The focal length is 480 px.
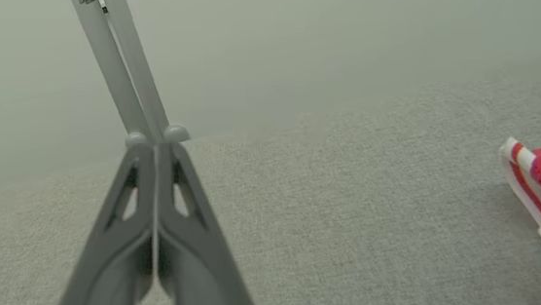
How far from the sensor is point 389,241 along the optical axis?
11.73 inches

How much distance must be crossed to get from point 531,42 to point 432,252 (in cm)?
59.6

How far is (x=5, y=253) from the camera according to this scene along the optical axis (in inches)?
13.69

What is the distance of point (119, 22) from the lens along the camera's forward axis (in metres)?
0.680

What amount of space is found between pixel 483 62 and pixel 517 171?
1.735 feet

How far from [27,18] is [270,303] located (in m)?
0.607

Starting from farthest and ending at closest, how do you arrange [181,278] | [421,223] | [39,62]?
[39,62]
[421,223]
[181,278]

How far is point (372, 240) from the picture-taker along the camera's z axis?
0.300m

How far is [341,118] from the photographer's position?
436 mm

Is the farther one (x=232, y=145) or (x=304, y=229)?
(x=232, y=145)

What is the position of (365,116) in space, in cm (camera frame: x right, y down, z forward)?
(7.5, -3.1, 43.0)

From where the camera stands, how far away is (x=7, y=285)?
0.314 meters

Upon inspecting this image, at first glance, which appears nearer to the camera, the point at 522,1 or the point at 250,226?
the point at 250,226

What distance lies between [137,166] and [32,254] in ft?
0.969

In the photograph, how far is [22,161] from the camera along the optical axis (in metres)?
0.785

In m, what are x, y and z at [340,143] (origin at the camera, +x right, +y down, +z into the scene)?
(0.051, -0.007, 0.397)

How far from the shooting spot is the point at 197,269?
75mm

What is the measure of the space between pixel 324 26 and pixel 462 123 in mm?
374

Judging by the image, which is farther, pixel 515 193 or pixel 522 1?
pixel 522 1

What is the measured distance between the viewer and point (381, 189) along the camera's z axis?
0.336 metres

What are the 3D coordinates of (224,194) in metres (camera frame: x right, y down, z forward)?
(-0.034, 0.031, 0.362)

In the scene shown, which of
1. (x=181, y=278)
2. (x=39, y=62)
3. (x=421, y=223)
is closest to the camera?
(x=181, y=278)

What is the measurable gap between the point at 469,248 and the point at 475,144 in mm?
100
